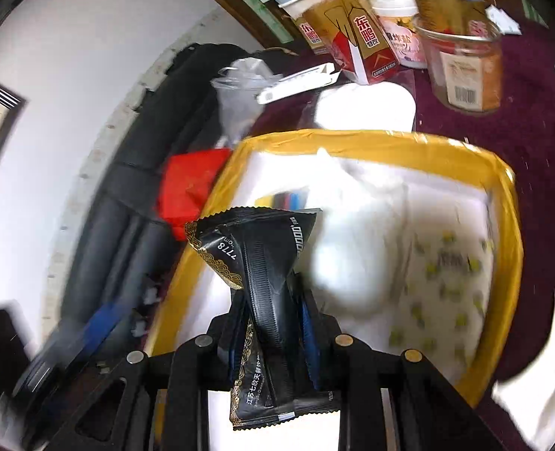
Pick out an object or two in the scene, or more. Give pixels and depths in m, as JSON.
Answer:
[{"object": "yellow-rimmed tray", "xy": [350, 137], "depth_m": 0.149}]

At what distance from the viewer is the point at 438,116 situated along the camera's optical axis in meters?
0.155

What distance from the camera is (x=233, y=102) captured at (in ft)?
2.352

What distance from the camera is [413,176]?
0.134 metres

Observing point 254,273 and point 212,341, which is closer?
point 212,341

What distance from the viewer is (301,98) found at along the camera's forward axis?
269mm

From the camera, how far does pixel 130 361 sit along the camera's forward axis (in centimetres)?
5.7

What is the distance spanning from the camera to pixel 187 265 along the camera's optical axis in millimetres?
194

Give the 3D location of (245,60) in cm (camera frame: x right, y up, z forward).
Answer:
(-13.9, 73.7, 82.9)

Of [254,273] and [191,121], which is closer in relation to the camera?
[254,273]

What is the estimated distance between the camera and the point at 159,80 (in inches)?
38.70

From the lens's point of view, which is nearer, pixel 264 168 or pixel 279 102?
pixel 264 168

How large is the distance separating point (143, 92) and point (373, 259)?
1365 mm

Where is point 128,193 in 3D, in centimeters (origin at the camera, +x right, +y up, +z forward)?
(-65.3, 14.8, 85.1)

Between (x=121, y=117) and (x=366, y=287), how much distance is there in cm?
132.5

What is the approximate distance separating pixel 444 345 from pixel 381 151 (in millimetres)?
129

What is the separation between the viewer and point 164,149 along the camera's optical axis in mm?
919

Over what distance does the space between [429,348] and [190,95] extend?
3.961 feet
